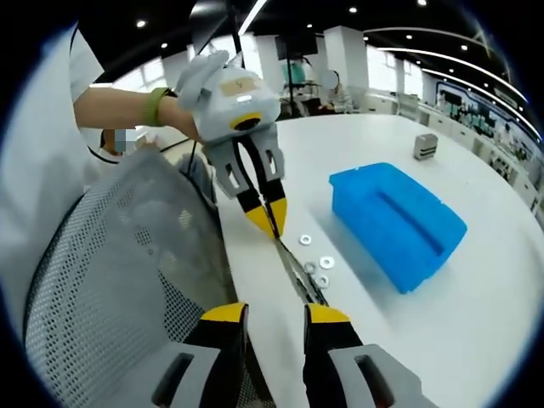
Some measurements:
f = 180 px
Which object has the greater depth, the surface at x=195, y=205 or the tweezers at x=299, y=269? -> the surface at x=195, y=205
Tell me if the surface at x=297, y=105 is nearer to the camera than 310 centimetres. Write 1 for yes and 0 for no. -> 1
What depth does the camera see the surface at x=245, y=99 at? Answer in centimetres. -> 10.9 centimetres
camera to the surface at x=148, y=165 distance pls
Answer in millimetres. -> 188 millimetres
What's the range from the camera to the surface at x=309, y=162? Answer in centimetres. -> 36.4 centimetres
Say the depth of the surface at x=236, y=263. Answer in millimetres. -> 200 millimetres
